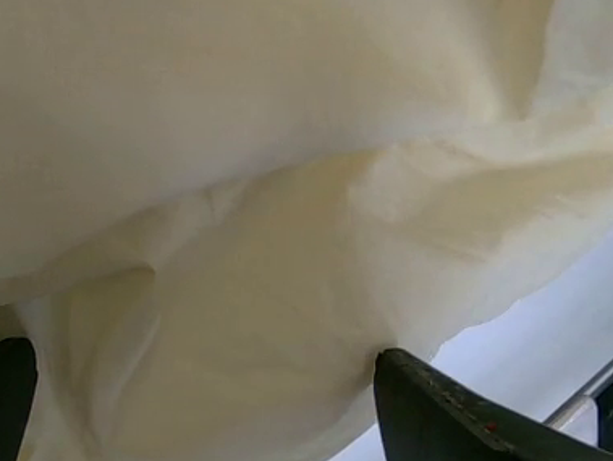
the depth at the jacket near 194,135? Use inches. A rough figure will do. Its depth is about 5 inches.
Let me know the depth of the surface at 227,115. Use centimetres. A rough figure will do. The camera is 12 centimetres from the surface at 227,115.
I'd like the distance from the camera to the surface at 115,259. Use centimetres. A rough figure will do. About 13 centimetres.
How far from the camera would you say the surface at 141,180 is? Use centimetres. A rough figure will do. About 12 centimetres.
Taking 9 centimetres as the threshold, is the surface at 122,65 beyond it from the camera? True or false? true
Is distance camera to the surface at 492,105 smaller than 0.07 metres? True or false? false
